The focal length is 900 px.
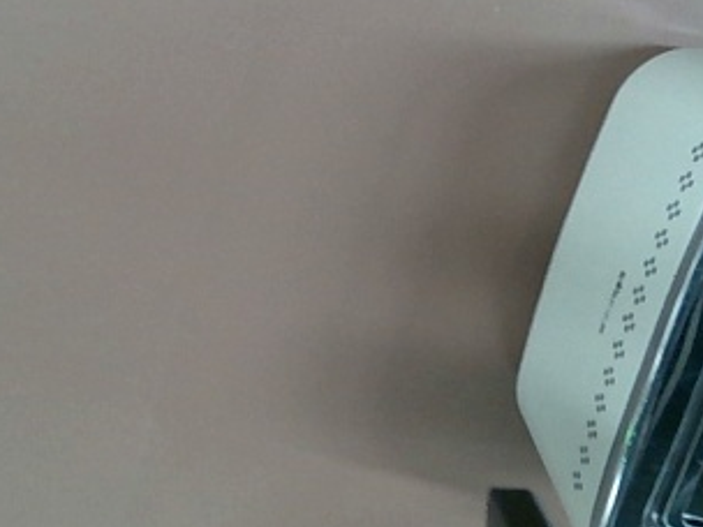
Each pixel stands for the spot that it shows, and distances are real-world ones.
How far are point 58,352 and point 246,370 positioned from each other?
0.117 meters

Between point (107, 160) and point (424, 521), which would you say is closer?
point (107, 160)

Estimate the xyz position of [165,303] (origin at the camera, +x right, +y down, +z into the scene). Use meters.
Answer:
(-0.114, 0.024, 0.543)

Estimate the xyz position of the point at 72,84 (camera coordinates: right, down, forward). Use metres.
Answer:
(-0.161, -0.103, 0.500)

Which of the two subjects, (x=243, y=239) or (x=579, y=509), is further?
(x=243, y=239)

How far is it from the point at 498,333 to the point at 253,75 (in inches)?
8.43

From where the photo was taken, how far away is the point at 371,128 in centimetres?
51.4

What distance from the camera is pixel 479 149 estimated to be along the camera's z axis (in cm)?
52.0

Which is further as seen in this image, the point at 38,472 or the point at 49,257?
the point at 38,472

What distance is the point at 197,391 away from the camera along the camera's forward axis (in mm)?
561

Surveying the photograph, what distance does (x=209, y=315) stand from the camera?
21.48 inches

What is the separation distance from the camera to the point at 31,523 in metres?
0.585

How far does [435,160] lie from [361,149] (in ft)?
0.143

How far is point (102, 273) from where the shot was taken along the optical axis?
53.6 centimetres

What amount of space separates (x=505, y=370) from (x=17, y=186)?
0.315m

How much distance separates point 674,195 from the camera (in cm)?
38.7

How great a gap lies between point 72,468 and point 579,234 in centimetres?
34.4

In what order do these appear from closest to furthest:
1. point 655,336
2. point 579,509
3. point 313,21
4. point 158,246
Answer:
point 655,336, point 579,509, point 313,21, point 158,246

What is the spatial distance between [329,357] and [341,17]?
20.5 centimetres

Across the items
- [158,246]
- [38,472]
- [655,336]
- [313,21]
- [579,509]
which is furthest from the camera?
[38,472]

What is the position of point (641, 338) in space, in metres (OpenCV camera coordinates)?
(0.120, 0.030, 0.385)

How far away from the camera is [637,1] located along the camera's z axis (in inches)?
19.59

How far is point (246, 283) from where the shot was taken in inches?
21.26
